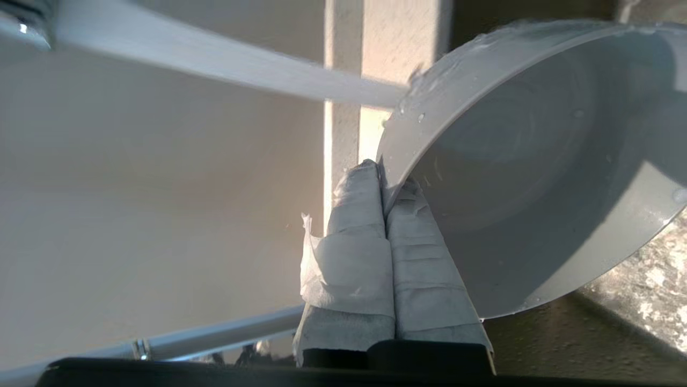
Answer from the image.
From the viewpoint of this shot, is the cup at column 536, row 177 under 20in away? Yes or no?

yes

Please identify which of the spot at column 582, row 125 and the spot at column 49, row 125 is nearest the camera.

the spot at column 582, row 125

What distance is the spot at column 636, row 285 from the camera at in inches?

14.1in

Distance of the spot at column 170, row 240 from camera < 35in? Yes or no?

yes

